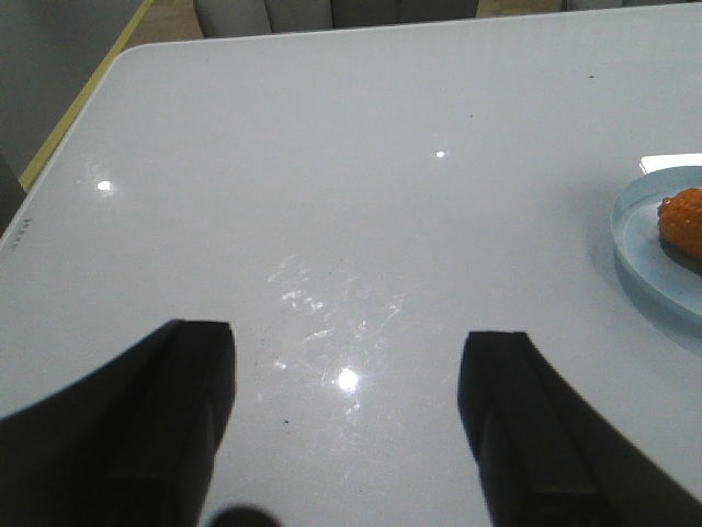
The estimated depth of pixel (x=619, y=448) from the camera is 3.1 in.
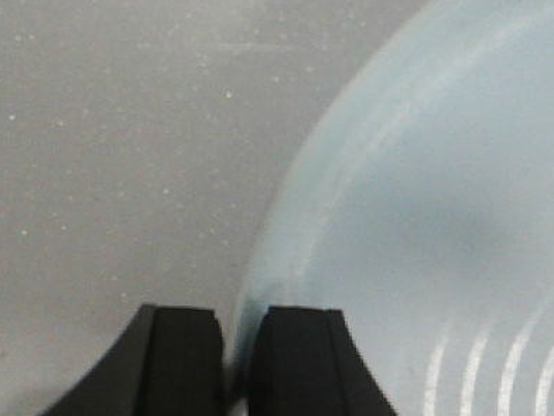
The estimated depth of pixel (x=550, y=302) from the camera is 5.2 in.
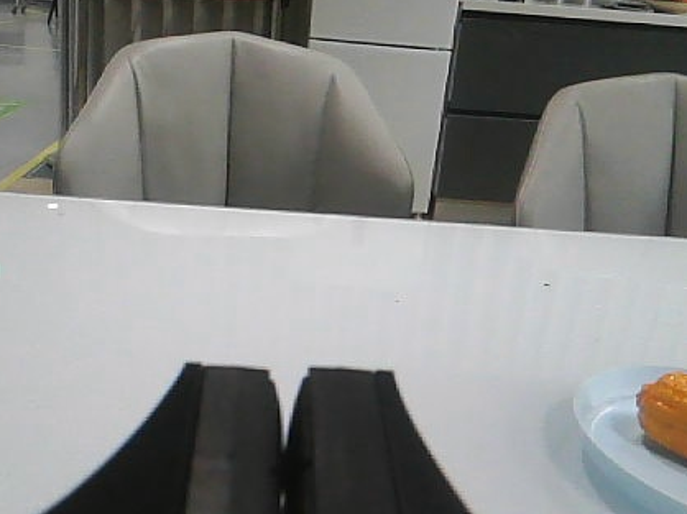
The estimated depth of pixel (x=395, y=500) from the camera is 3.4 in.
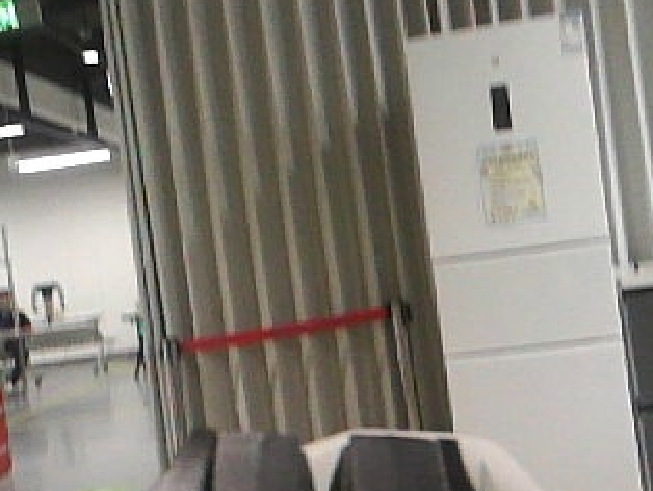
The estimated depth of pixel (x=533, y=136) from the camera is 121.8 in.
